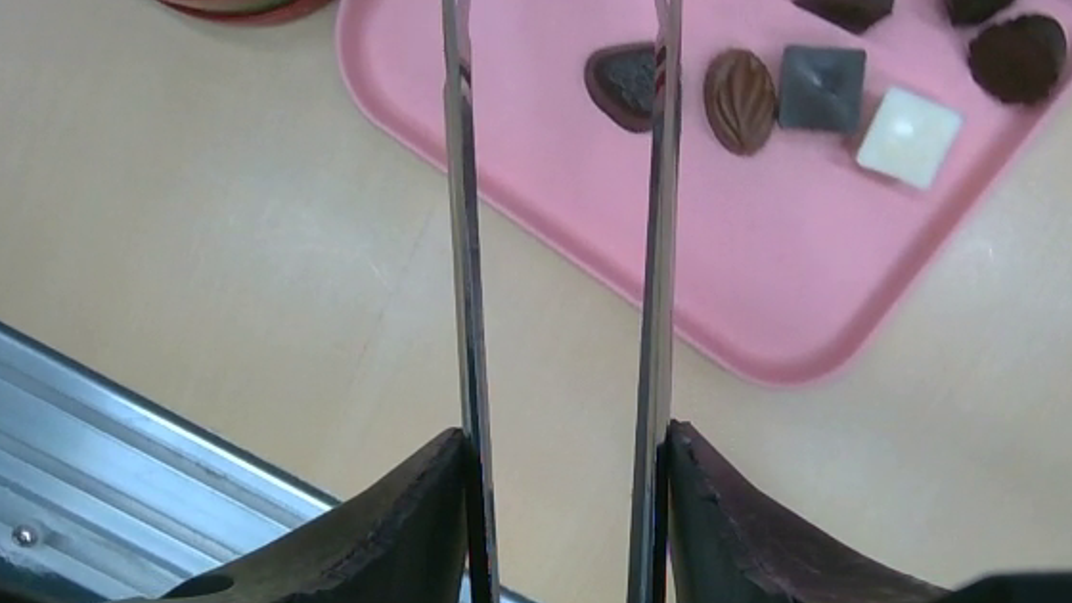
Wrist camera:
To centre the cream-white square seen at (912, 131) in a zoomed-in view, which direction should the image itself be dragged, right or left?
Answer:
left
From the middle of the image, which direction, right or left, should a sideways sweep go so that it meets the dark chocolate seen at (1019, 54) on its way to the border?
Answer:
right
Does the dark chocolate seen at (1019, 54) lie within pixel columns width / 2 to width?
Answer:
yes
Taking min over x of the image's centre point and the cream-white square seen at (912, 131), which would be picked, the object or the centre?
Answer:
the centre
